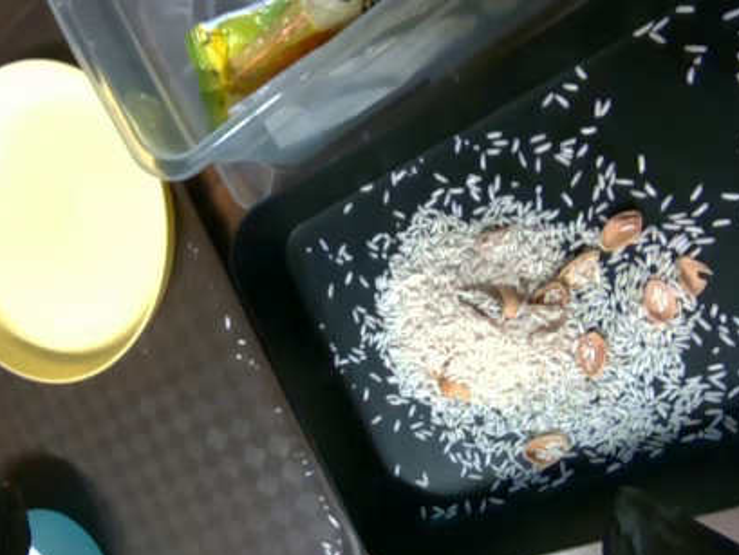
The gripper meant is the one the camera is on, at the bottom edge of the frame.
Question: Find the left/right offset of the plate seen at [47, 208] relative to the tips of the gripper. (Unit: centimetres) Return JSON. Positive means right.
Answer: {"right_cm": -16.2}

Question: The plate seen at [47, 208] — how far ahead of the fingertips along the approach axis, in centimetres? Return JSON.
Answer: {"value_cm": 28.1}

